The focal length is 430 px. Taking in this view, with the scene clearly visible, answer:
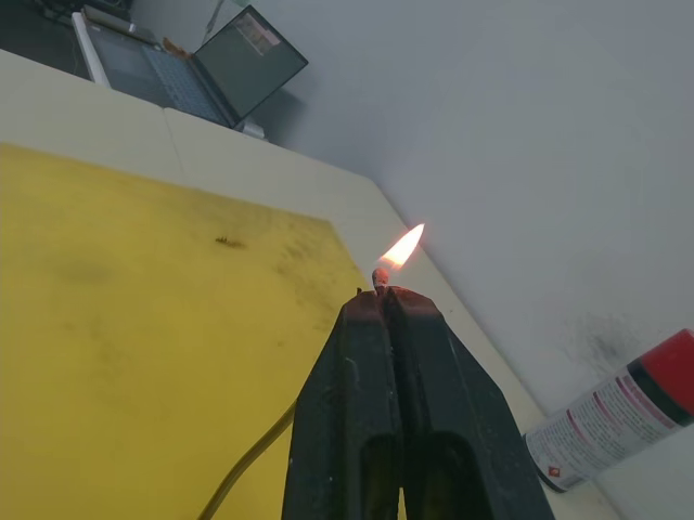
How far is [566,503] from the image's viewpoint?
0.397 meters

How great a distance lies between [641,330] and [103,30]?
3.976ft

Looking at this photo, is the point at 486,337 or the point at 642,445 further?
the point at 486,337

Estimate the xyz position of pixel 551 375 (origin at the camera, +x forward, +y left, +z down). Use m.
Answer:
(0.513, -0.248, 0.148)

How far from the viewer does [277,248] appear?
416mm

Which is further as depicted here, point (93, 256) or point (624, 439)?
point (624, 439)

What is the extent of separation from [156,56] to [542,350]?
107.5 cm

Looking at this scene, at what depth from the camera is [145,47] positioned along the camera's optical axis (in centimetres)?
104.6

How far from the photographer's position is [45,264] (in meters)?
0.254

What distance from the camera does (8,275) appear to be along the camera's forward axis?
0.236 meters

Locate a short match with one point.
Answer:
[381,278]

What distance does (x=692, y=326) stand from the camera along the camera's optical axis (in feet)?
1.389

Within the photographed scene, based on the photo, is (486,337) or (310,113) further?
(310,113)

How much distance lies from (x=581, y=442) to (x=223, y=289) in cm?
34.7

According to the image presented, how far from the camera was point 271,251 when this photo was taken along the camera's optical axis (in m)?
0.406

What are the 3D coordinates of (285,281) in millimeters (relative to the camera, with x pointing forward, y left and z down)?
(385, 57, 24)

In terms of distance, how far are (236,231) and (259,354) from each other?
14.3 cm

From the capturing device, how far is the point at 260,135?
91.5 cm
